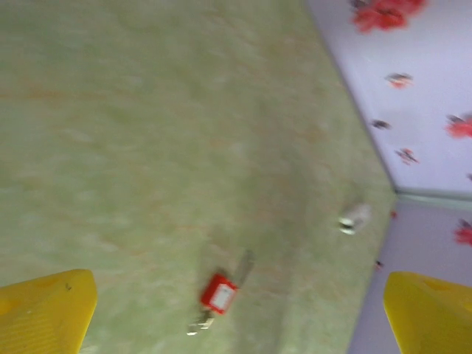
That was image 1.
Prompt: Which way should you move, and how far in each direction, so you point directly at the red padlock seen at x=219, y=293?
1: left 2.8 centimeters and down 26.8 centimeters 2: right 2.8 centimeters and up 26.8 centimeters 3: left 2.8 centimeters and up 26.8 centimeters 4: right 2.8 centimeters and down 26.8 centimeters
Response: 1: left 2.8 centimeters and down 26.8 centimeters

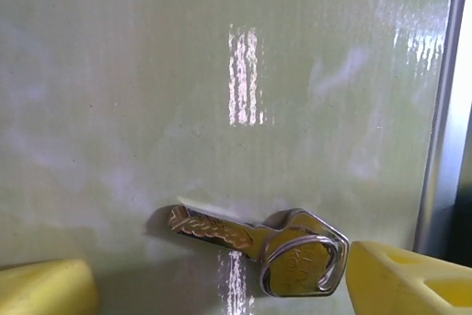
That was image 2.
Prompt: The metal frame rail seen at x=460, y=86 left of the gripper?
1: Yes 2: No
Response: 2: No

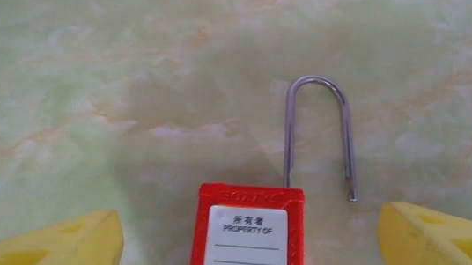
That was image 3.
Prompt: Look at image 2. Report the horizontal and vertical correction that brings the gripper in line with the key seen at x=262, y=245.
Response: Right 1.3 centimeters and up 0.4 centimeters.

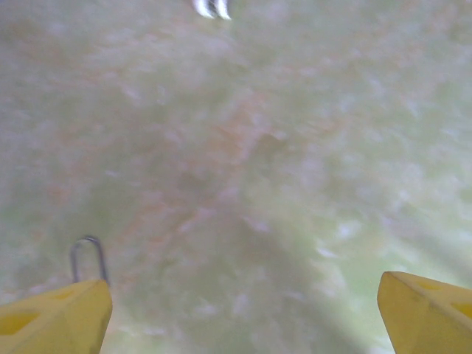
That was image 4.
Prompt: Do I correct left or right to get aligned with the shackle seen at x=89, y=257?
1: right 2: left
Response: 2: left

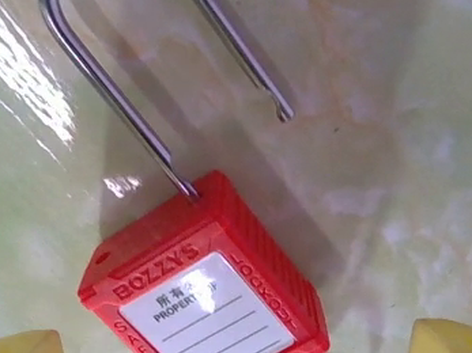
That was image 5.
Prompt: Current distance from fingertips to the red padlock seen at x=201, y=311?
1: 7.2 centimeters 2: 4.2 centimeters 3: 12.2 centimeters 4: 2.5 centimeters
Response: 4: 2.5 centimeters

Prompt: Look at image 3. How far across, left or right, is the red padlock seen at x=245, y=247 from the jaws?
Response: Left 0.1 centimeters.

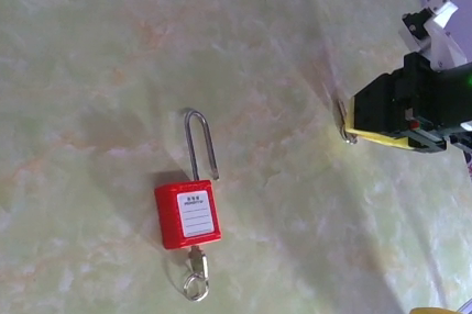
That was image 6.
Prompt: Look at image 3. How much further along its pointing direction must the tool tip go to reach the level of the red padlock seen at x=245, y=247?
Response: 1.2 centimeters.

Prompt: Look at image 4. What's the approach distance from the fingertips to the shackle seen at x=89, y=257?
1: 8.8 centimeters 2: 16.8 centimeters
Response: 2: 16.8 centimeters

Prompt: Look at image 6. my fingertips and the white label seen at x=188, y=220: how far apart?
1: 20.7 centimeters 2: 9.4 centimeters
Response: 1: 20.7 centimeters

